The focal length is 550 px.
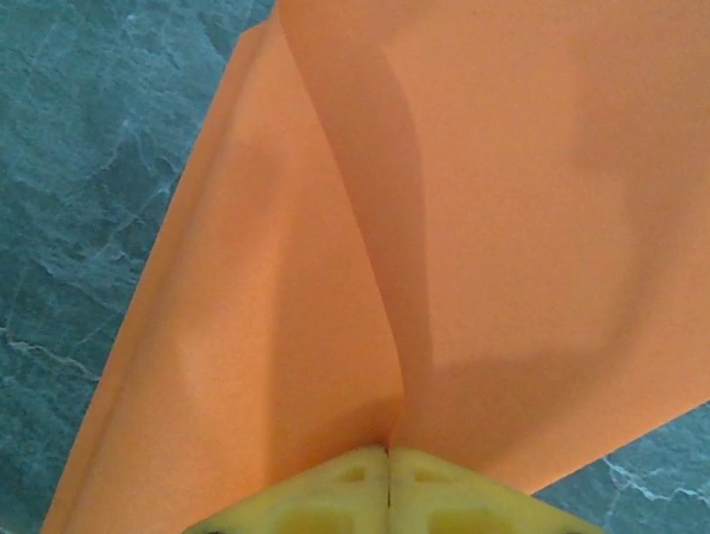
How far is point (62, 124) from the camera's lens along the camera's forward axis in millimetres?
106

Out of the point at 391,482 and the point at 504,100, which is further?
the point at 504,100

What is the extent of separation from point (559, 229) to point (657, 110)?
0.092ft

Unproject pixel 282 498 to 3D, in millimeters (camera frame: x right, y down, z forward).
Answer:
(-10, 31, 74)

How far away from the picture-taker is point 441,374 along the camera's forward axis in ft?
0.306

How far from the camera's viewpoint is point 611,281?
0.092 metres

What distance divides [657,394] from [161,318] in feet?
0.283

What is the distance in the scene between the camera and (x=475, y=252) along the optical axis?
0.312 ft

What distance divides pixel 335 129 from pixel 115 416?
0.062m

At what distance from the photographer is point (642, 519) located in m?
0.090

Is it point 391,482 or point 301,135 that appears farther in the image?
point 301,135

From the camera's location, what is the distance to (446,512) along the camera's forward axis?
0.070m

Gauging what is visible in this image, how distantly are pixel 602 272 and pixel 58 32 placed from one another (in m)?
0.110

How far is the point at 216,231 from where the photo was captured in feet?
0.321

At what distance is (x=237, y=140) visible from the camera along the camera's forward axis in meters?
0.100

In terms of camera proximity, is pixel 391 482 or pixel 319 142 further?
pixel 319 142

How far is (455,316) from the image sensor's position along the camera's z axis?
9.4 cm

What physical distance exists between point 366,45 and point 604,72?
4.3 cm

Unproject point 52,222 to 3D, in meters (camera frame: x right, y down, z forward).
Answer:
(-0.055, -0.008, 0.104)

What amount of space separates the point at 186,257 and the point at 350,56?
4.7 centimetres

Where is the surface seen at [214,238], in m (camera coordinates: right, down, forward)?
(-0.024, -0.005, 0.098)
